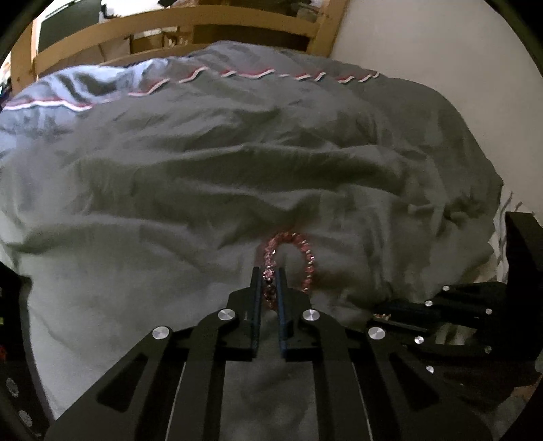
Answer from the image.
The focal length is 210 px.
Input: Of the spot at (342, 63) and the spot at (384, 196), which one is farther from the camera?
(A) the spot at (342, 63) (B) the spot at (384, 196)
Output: A
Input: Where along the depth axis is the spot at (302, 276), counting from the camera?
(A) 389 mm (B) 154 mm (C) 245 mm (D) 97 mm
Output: B
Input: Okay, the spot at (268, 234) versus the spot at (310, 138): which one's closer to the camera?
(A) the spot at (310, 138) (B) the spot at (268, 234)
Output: B
